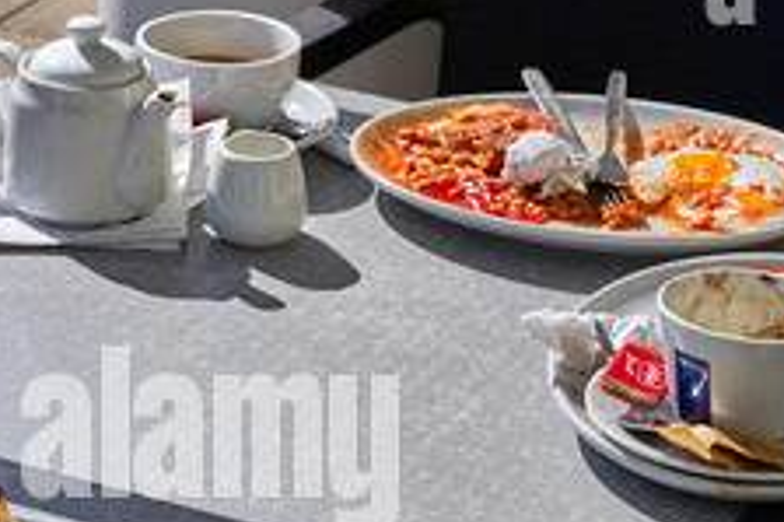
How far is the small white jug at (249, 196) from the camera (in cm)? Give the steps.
Edges: (255, 130), (255, 249)
Physical span ~ 9.8 cm
Apparent span = 249 - 130 = 119 px
Focal length ~ 2230 px
Distance from the camera = focal length * physical span / apparent span = 2230 * 9.8 / 119 = 183.6 cm
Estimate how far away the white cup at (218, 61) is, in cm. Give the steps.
Edges: (133, 44), (303, 44)
Physical span ~ 15.5 cm
Apparent span = 303 - 133 = 170 px
Distance from the camera = focal length * physical span / apparent span = 2230 * 15.5 / 170 = 203.3 cm
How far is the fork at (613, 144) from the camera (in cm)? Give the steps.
Edges: (620, 71), (610, 200)
Physical span ~ 11.2 cm
Apparent span = sqrt((620 - 610)**2 + (200 - 71)**2) = 129 px
Distance from the camera = focal length * physical span / apparent span = 2230 * 11.2 / 129 = 193.6 cm
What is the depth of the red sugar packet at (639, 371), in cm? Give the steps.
Edges: (603, 374), (667, 374)
Physical span ~ 4.6 cm
Apparent span = 667 - 603 = 64 px
Distance from the camera = focal length * physical span / apparent span = 2230 * 4.6 / 64 = 160.3 cm
